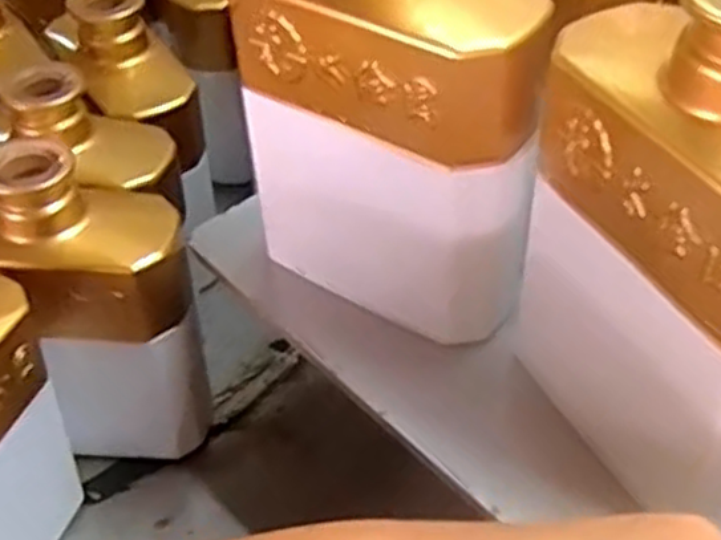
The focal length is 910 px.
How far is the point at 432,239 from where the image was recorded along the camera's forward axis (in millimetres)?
329

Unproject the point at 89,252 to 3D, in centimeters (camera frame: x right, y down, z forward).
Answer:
(-11.4, -0.7, 38.5)

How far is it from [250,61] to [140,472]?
0.235 metres

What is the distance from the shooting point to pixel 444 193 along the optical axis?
307 millimetres

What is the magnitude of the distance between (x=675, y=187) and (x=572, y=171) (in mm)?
43

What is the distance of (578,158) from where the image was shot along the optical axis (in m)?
0.268

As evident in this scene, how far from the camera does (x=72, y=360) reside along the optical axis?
0.417 m

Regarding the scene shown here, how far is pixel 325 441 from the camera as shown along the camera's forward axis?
1.520ft

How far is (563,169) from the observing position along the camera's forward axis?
277 millimetres

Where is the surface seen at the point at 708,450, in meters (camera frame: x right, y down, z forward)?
(0.101, 0.053, 0.264)

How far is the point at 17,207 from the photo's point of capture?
37.7 centimetres

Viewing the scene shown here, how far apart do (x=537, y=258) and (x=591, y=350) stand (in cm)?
3.7

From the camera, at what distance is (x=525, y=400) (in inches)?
14.03

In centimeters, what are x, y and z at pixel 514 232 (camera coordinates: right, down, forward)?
(5.5, -1.3, 32.9)

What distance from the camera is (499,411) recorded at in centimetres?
36.0

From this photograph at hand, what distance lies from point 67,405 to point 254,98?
0.623 feet

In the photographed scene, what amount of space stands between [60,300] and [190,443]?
109 millimetres
